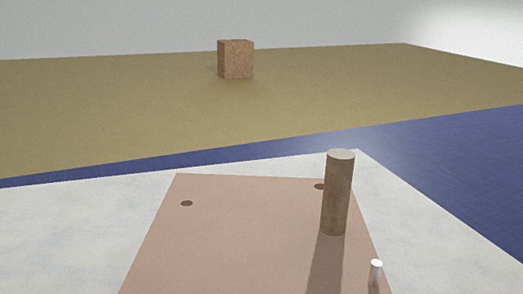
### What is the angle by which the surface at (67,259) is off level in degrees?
Roughly 0°.

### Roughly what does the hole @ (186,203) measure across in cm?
Roughly 1.1 centimeters.

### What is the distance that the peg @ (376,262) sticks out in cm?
Roughly 1.8 centimeters.

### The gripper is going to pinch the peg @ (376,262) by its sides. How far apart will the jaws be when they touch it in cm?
Roughly 0.8 centimeters.

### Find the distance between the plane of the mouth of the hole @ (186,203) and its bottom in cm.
Roughly 0.4 centimeters.

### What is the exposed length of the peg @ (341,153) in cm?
Roughly 7.0 centimeters.

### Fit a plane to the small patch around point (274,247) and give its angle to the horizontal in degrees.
Roughly 0°.

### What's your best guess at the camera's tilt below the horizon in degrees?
Roughly 22°.

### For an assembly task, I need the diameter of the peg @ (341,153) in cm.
Roughly 2.2 centimeters.

